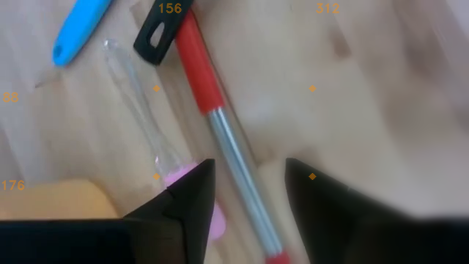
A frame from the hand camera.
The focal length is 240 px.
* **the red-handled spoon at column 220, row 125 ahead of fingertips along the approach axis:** 0.065 m.
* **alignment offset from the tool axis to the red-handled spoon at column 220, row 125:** Left: 0.020 m / up: 0.001 m.
